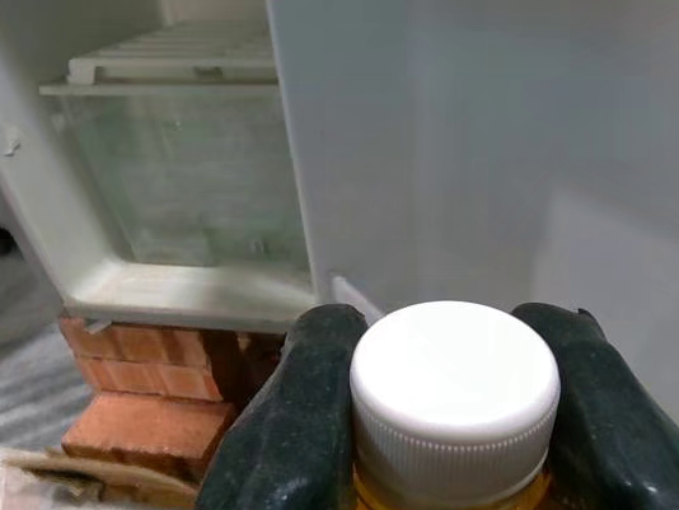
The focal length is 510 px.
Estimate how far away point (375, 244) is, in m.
0.340
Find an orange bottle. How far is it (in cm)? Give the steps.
Position in the image: (455, 382)
Opposite edges: (357, 453), (546, 453)
Size in the image = 546 - 357 = 189 px
Physical size ≈ 2.5 cm
Depth = focal length × physical size / size in the image = 510 × 2.5 / 189 = 6.7 cm
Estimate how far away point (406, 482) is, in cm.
6.5
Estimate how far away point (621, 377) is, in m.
0.068
